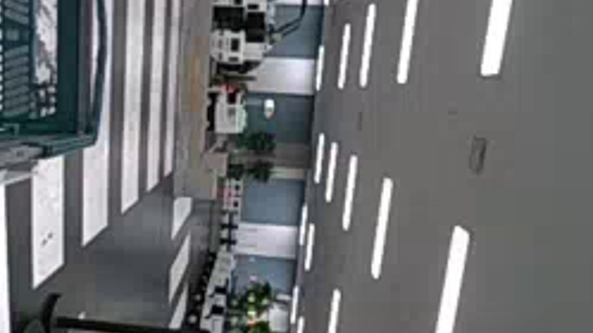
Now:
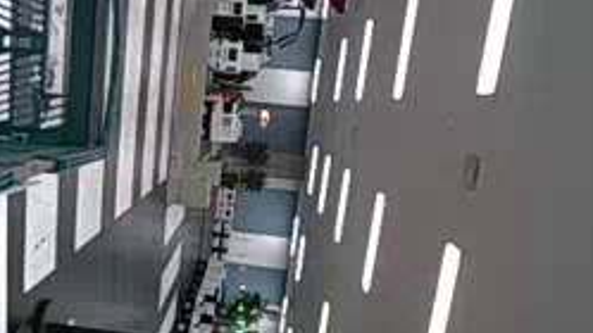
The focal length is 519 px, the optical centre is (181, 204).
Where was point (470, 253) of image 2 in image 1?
[478, 236]
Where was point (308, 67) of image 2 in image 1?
[311, 55]
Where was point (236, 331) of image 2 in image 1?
[248, 322]
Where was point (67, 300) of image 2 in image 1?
[77, 295]
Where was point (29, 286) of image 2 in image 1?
[38, 281]
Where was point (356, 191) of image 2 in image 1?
[362, 178]
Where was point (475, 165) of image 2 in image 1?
[480, 147]
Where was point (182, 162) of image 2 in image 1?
[187, 154]
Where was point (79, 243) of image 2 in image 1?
[86, 238]
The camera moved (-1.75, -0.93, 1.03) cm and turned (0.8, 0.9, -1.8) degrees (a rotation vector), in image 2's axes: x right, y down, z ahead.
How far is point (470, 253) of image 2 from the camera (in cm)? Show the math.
In image 1: (478, 236)
Lens distortion: small
With the camera's turn undone = (478, 236) rotated by (-0.8, -0.9, 1.8) degrees = (466, 252)
Parallax in x = 466 - 470 = -4 px, too small to triangulate
Estimated depth ≈ 370.6 cm
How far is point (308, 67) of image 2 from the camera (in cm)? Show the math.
In image 1: (311, 55)
Lens distortion: small
With the camera's turn undone = (311, 55) rotated by (-0.8, -0.9, 1.8) degrees = (306, 67)
Parallax in x = 306 - 308 = -2 px, too small to triangulate
Estimated depth ≈ 1110.3 cm
